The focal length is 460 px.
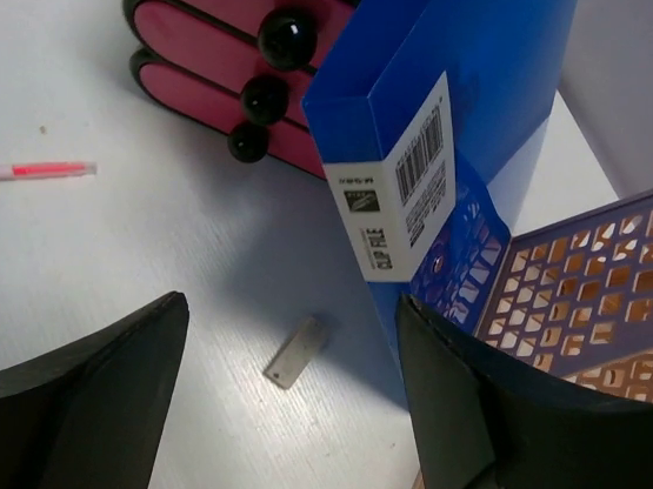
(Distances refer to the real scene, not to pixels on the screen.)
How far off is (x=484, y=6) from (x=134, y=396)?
6.63 inches

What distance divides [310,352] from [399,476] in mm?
120

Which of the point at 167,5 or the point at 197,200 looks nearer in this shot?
the point at 167,5

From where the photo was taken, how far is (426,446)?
0.114 m

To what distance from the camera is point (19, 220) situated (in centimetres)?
30.8

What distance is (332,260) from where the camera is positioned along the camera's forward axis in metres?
0.376

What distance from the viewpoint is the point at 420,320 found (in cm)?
12.3

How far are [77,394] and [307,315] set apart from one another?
281 millimetres

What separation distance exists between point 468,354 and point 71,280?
11.69 inches

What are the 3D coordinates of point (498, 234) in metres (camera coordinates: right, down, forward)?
(0.149, -0.009, 0.406)

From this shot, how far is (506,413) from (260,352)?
0.285 meters

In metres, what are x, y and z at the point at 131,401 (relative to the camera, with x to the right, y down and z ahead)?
(-0.045, 0.036, 0.103)

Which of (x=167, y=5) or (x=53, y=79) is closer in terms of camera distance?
(x=167, y=5)

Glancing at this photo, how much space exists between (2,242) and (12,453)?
0.299 m

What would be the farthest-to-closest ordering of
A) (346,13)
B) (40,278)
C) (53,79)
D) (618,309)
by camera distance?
(53,79)
(40,278)
(618,309)
(346,13)

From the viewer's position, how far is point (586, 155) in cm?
50.0

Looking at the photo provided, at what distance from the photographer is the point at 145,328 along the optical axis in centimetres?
11.2

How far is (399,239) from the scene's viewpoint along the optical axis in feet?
0.540

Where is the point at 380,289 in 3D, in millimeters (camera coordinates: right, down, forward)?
(23, 19, 197)

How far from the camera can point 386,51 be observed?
4.79 inches

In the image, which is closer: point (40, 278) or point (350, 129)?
point (350, 129)

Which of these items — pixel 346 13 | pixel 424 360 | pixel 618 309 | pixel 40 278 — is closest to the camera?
pixel 424 360

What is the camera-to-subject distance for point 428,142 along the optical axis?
156 millimetres
